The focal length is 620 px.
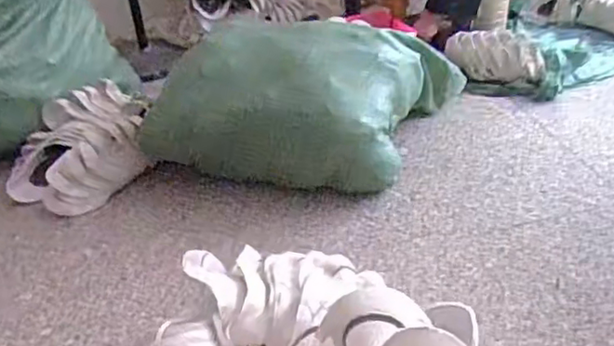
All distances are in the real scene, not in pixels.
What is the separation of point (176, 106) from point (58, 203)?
0.391m

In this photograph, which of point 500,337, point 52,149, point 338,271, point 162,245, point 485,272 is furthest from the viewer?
point 52,149

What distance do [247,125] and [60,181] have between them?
1.622 ft

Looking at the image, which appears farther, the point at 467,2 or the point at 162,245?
the point at 467,2

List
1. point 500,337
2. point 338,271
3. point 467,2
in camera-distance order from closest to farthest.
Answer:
point 338,271
point 500,337
point 467,2

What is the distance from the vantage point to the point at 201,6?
223.6cm

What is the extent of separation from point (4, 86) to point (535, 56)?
4.992 feet

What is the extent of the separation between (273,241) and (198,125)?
333mm

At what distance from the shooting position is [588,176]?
1515 mm

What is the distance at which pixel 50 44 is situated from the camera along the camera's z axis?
5.609 ft

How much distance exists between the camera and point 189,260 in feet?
3.417

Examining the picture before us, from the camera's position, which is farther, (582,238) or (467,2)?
(467,2)

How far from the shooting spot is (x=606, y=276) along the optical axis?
4.063 ft

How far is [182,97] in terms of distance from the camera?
147.4 cm

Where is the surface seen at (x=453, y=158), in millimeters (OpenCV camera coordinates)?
(384, -38, 1627)

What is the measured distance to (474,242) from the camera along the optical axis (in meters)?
1.360

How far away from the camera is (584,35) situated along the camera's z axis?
2092mm

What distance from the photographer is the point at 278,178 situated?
1.520 meters

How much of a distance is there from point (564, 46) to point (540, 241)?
0.960m

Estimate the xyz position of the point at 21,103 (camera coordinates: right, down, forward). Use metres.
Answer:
(-0.780, -0.190, 1.698)

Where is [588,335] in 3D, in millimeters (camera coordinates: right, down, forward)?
(512, 295, 1130)

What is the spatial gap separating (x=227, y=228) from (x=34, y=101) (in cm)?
68.1

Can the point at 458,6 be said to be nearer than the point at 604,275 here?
No
